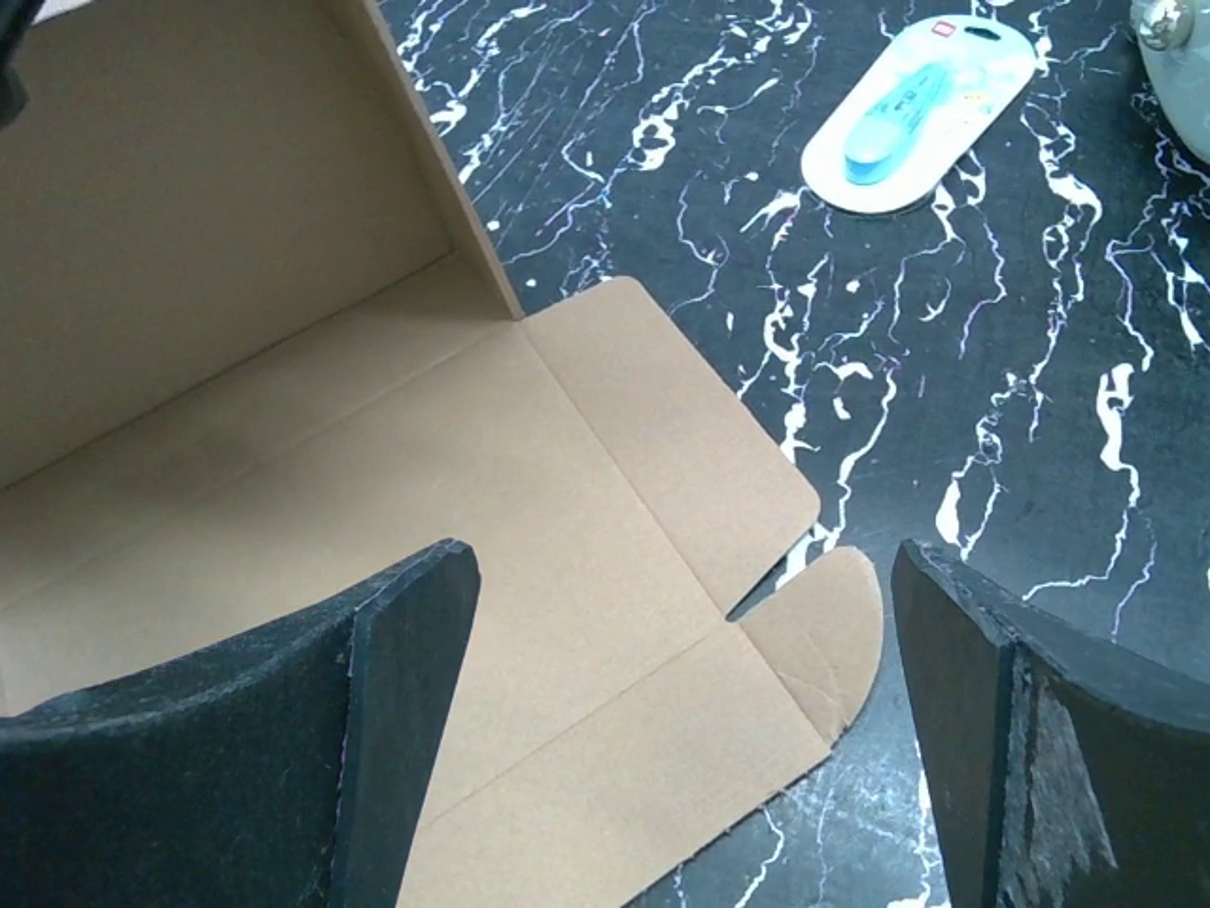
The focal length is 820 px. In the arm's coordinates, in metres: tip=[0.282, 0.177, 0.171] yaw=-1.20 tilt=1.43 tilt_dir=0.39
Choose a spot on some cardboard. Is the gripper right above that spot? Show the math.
Cardboard: pixel (250, 396)
Going straight down, the gripper lands at: (753, 750)
Error right in the image ≈ -0.232 m
Error up in the image ≈ 0.165 m
Image right, in the arm's axes = (cos(yaw), sin(yaw)) = (cos(-1.20), sin(-1.20)) = (0.362, -0.932)
Image up, in the arm's axes = (-sin(yaw), cos(yaw)) = (0.932, 0.362)
Move = error right * image right + error up * image up = -0.232 * (0.362, -0.932) + 0.165 * (0.932, 0.362) = (0.070, 0.276) m
Target = tip + move = (0.282, 0.177) + (0.070, 0.276) = (0.352, 0.453) m
Length of the move = sqrt(0.070^2 + 0.276^2) = 0.285 m
Lined up (within 0.02 m)? 0.285 >= 0.02, so no
